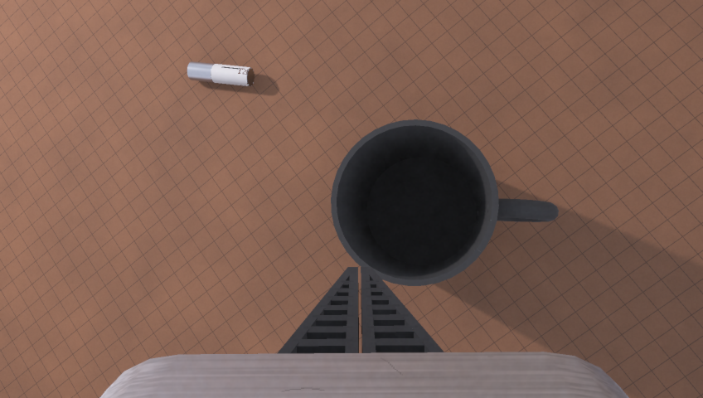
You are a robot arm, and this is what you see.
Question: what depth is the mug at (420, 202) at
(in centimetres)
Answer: 33.0

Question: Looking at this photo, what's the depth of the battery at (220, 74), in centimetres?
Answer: 35.5

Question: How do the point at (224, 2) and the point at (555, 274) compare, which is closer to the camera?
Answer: point at (555, 274)

